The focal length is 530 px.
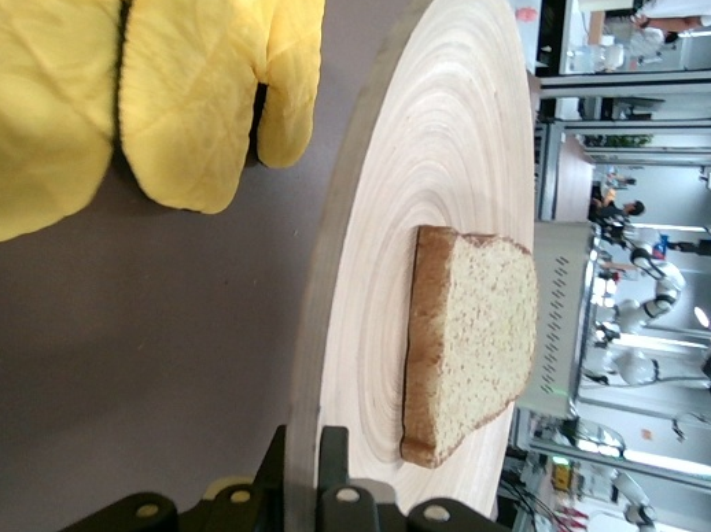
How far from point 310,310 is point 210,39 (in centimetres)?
15.6

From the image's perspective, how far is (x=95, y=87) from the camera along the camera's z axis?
7.59 inches

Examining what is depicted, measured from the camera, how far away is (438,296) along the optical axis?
0.235 m

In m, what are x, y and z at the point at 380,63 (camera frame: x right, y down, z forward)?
(0.007, -0.057, 0.149)

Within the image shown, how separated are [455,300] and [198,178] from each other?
129 mm

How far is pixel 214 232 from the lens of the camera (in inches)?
11.20

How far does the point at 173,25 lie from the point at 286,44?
8.1 centimetres

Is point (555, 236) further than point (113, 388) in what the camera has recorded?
Yes

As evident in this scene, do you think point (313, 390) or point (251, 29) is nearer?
point (313, 390)

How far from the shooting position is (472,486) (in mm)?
311

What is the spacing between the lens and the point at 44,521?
20.8 centimetres

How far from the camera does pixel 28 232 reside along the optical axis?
0.580 feet

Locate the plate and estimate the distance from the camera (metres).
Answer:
(446, 132), 0.234 metres

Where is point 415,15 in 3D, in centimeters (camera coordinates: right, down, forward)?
(1.8, -7.6, 16.2)

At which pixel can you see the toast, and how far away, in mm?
[475, 340], 270 mm

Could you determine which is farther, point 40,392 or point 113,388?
point 113,388

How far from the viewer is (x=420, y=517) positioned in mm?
109

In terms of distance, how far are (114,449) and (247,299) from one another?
0.112 metres

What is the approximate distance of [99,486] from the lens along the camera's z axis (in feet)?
0.756
